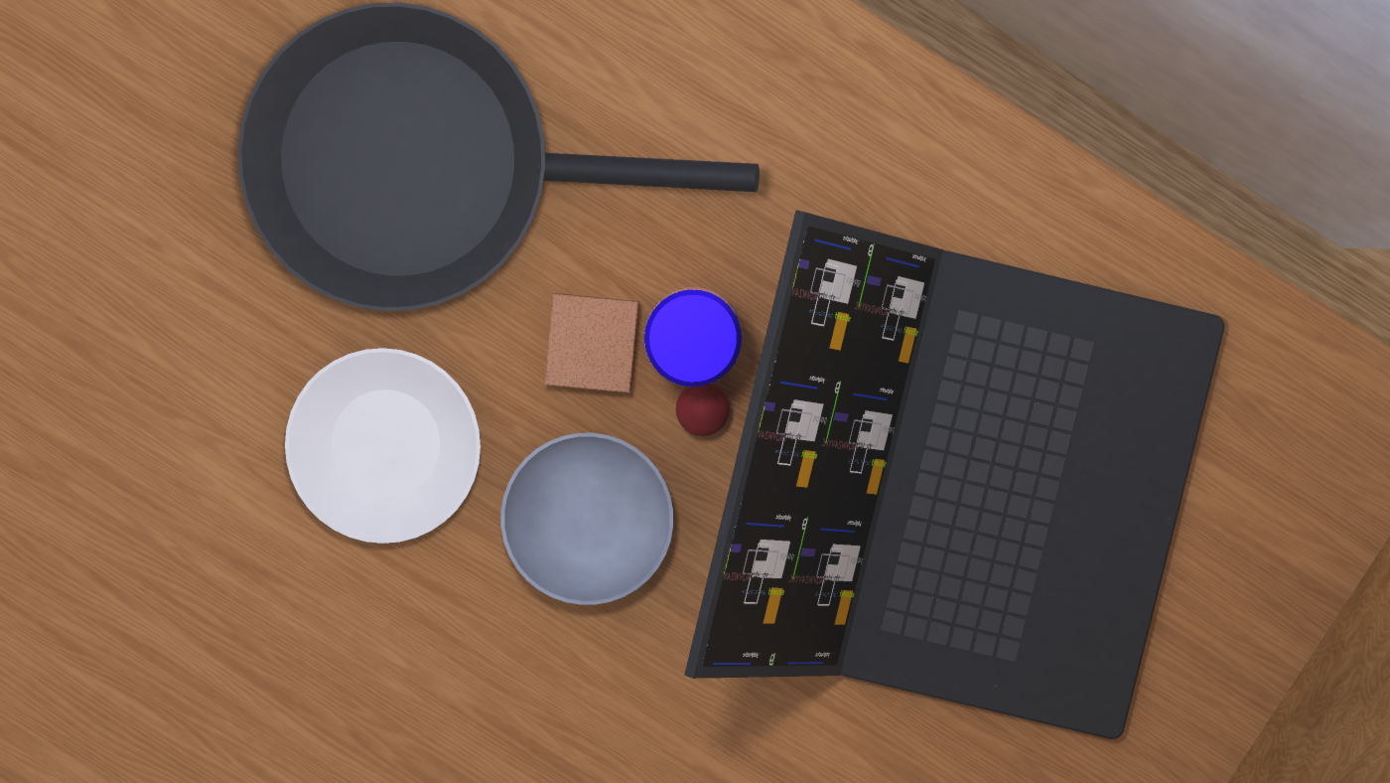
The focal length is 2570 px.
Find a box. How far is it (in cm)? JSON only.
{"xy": [592, 343], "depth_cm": 202.9}
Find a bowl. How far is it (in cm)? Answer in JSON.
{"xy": [587, 519], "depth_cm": 206.4}
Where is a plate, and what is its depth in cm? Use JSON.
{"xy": [382, 445], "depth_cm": 206.1}
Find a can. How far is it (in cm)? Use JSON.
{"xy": [693, 337], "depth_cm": 194.9}
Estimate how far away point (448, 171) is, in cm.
204.8
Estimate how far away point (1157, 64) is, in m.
2.496
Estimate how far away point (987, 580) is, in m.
2.058
